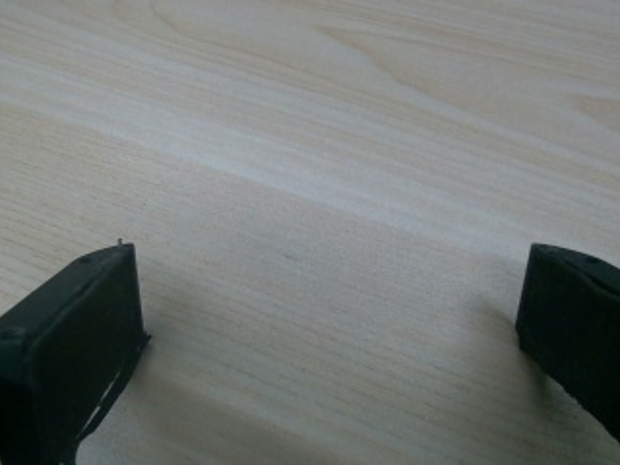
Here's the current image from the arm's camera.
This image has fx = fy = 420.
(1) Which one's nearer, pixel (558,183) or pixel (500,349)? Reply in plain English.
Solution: Pixel (500,349), by the look of it.
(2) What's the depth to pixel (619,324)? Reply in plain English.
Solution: 66 mm or so.
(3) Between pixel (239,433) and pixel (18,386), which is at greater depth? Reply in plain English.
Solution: Pixel (239,433) is further away.
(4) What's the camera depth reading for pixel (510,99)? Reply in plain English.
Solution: 138 mm, roughly.
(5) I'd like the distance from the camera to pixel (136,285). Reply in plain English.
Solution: About 80 mm from the camera.
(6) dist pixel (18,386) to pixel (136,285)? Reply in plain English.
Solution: I get 30 mm.
